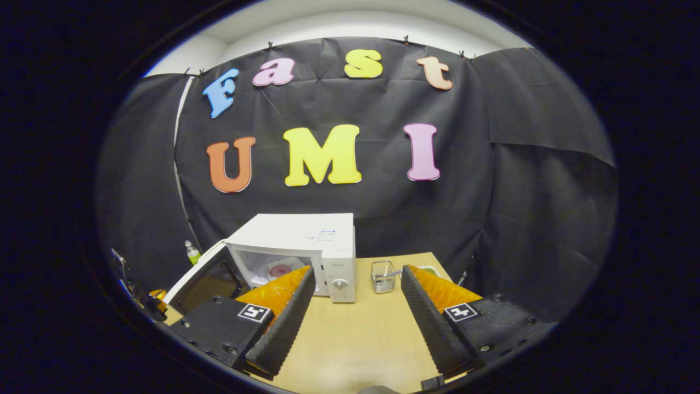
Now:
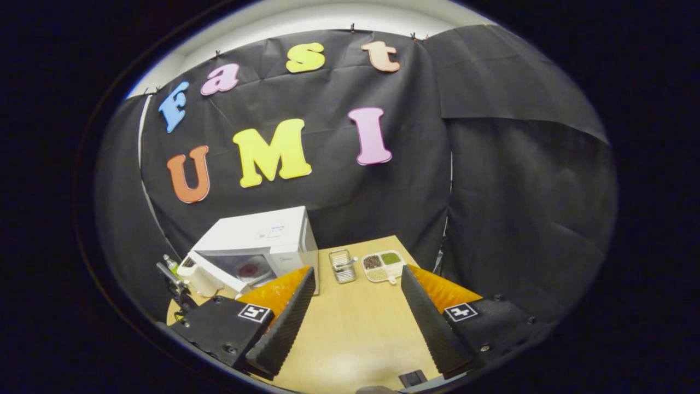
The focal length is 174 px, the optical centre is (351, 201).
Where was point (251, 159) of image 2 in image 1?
[300, 158]
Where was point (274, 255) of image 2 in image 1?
[325, 259]
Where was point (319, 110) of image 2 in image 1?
[375, 120]
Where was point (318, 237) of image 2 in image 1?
[358, 246]
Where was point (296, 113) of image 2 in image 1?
[352, 119]
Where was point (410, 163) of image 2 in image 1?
[455, 183]
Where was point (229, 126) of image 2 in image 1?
[281, 122]
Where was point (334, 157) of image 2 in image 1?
[385, 168]
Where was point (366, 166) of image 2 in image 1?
[415, 181]
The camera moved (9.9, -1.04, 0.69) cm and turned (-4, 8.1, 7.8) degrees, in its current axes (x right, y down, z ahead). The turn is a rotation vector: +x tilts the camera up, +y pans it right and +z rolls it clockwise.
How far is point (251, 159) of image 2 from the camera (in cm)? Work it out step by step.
Match in image 1: (300, 158)
Lens distortion: too large to triangulate
Estimated depth ≈ 70.0 cm
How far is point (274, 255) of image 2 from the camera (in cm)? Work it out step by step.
Match in image 1: (325, 259)
Lens distortion: too large to triangulate
Estimated depth ≈ 40.7 cm
